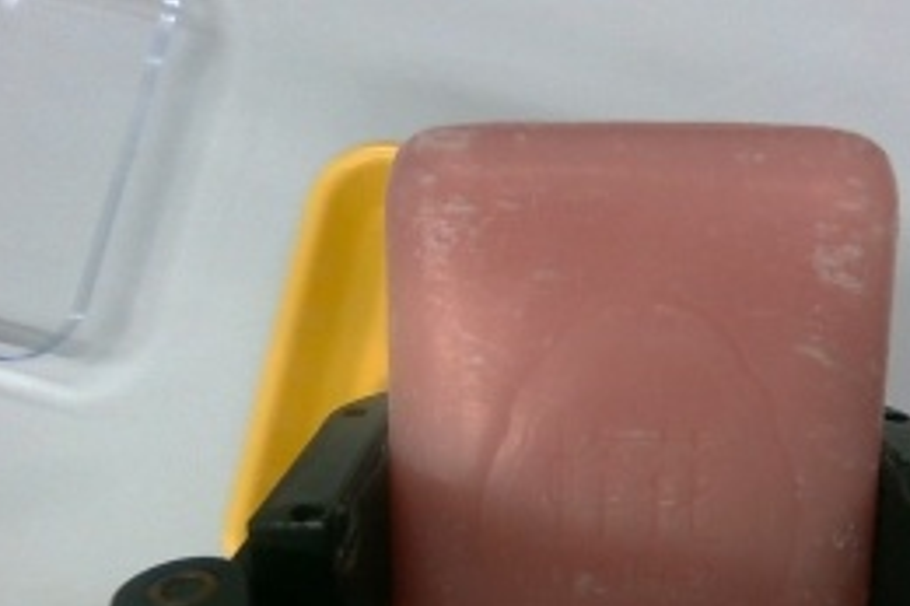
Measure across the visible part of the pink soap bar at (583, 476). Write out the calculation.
Real size ≈ 4.4 cm
Edge pixels: (393, 476), (873, 476)
Size in the image = 873 − 393 = 480 px
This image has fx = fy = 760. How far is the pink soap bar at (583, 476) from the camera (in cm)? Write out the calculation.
Depth = focal length × real size ÷ size in the image = 760 × 4.4 ÷ 480 = 7.0 cm
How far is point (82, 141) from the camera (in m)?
0.249
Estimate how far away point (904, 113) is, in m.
0.230
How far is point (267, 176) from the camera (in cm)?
24.4
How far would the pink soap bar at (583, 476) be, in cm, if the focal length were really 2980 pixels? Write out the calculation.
Depth = focal length × real size ÷ size in the image = 2980 × 4.4 ÷ 480 = 27.3 cm
